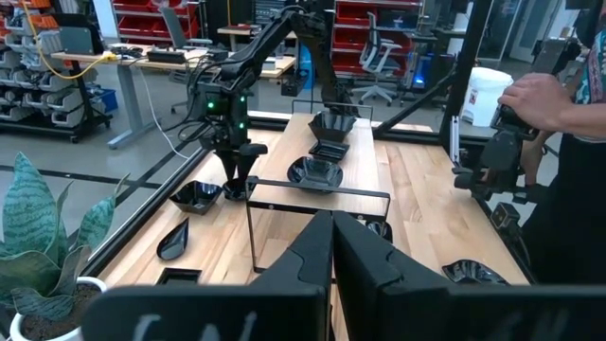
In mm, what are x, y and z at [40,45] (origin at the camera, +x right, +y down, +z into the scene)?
(-1957, -942, 2240)

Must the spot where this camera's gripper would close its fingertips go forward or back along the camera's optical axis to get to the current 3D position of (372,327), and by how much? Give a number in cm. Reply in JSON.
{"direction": "back", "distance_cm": 4.4}

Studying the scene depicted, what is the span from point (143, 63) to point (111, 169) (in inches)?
33.30

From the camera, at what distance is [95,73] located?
2.81 metres

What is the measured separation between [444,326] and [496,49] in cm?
626.4

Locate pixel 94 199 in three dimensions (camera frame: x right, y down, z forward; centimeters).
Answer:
(-141.0, 17.2, 202.8)

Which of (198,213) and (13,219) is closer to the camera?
(13,219)

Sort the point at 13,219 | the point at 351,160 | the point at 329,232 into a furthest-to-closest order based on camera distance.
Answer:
the point at 351,160
the point at 13,219
the point at 329,232

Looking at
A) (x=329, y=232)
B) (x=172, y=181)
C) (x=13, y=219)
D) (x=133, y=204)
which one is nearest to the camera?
(x=329, y=232)

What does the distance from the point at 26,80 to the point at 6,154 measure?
62.7cm

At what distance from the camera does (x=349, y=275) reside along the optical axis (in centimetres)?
8.3

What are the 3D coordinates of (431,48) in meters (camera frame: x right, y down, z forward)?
(1.487, -1.476, 3.604)

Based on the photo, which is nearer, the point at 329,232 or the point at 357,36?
the point at 329,232

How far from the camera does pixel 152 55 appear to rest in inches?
89.24

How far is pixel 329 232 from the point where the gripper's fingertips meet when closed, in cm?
2.4

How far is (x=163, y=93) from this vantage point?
12.424 feet

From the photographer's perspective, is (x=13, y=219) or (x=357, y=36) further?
(x=357, y=36)

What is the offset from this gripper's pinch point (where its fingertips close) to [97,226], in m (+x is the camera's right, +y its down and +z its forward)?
(-0.256, 0.044, 0.248)

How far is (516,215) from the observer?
61.3 centimetres

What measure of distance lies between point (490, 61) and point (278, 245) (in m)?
5.67

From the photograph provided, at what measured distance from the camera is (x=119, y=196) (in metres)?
2.08

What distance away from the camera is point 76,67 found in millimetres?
2495

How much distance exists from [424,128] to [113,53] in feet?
7.91

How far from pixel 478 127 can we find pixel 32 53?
4.12 m

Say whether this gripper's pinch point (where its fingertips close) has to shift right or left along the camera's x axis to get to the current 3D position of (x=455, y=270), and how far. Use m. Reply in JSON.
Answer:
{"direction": "right", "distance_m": 0.242}

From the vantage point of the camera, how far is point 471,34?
85.7 cm

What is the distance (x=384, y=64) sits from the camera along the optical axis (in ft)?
12.46
